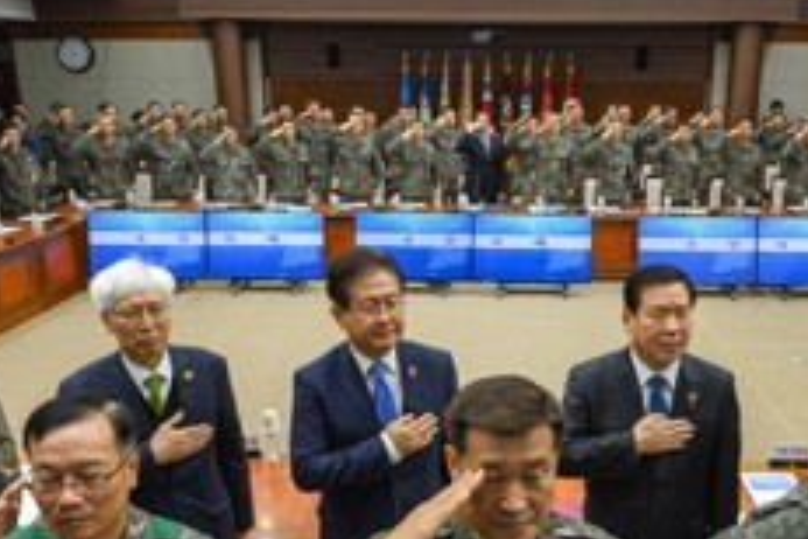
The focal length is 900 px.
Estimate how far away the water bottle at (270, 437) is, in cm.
377.5
